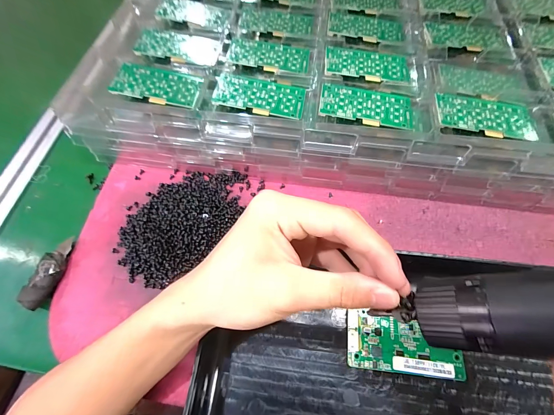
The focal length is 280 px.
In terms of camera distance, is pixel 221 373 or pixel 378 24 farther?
pixel 378 24

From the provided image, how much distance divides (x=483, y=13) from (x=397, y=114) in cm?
23.5

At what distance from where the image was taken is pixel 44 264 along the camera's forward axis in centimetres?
27.2

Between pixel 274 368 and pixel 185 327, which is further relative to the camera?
pixel 274 368

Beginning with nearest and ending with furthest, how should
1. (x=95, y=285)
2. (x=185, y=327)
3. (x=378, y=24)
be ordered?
(x=185, y=327), (x=95, y=285), (x=378, y=24)

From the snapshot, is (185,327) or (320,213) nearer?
(320,213)

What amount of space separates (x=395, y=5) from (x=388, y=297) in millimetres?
411

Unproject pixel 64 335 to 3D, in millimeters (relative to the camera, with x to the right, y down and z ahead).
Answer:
(-197, 119, 259)

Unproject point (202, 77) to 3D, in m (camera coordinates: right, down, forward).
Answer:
(-0.083, -0.145, 0.311)

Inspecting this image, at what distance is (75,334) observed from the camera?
0.26m

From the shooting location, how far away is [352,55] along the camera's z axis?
1.064 feet

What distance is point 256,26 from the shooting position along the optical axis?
353 millimetres

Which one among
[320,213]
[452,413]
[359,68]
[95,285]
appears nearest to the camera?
[320,213]

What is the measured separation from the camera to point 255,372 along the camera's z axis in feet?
0.79

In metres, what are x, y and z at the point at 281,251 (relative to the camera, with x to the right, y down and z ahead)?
(0.002, 0.024, 0.152)

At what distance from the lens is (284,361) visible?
24.4 cm

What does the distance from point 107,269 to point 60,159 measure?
174 mm

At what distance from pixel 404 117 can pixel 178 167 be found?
0.26 meters

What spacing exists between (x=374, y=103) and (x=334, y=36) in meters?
0.12

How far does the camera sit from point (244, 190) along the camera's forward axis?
1.052 feet

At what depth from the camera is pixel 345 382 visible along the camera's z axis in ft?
0.77

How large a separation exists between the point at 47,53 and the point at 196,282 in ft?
5.40

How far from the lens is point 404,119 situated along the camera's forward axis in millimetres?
283
